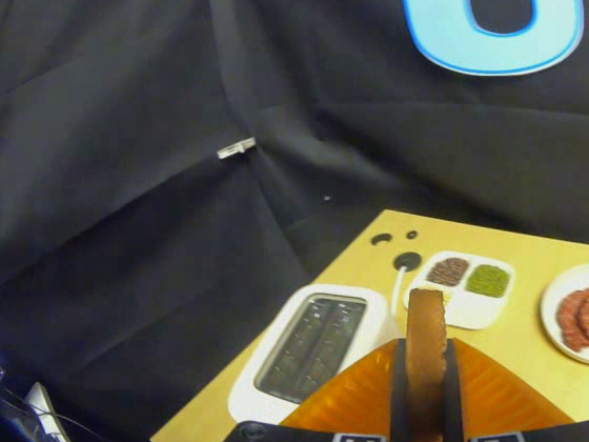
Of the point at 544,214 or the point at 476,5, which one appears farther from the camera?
the point at 544,214

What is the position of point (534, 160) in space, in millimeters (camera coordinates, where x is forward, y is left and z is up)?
(475, -401, 122)

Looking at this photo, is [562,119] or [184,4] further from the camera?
[184,4]

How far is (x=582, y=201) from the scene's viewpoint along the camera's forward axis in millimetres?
446

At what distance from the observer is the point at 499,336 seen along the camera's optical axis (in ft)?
1.268

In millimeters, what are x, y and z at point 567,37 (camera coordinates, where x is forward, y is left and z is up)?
(308, -354, 313)

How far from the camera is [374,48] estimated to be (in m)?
0.566

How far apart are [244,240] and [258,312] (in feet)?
0.798

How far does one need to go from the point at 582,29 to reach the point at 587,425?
544 millimetres

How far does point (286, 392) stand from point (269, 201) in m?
0.760

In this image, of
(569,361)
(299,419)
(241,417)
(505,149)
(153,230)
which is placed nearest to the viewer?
(299,419)

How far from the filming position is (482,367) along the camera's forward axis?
104mm

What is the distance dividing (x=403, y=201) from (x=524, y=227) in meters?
0.292

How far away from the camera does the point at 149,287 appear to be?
79.9cm

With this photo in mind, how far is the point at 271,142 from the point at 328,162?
0.169 meters

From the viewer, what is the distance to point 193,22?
0.734 m

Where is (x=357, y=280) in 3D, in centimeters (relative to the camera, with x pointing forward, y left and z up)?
(60.8, -10.9, -12.3)

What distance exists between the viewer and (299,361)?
0.310 metres

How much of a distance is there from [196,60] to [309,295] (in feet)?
2.403

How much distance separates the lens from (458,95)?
51.0 centimetres

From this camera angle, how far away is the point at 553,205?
1.625 ft

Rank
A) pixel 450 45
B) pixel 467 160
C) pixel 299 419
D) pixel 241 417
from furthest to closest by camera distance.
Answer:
pixel 467 160, pixel 450 45, pixel 241 417, pixel 299 419

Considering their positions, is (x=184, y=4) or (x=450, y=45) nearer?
(x=450, y=45)
